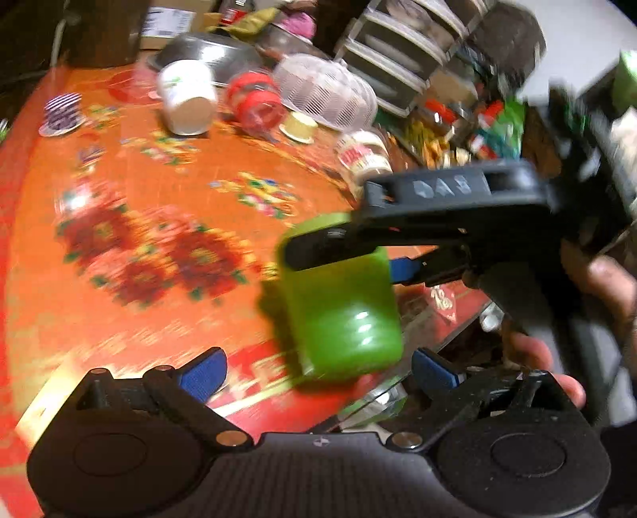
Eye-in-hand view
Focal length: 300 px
Distance, the surface at (x=200, y=302) to the surface at (x=222, y=41) in inches?
Estimated: 20.6 inches.

Distance, the surface at (x=393, y=323) to the surface at (x=258, y=139) in inches?
Estimated: 11.5 inches.

Distance, the surface at (x=321, y=193) to the surface at (x=466, y=55) in inches?
Estimated: 39.5 inches.

Of the surface at (x=200, y=302) and the surface at (x=258, y=139), which has the smaller depth?
The nearer one is the surface at (x=200, y=302).

Please tell me whether the surface at (x=466, y=55) or the surface at (x=393, y=323) is farther from the camera.
Farther: the surface at (x=466, y=55)

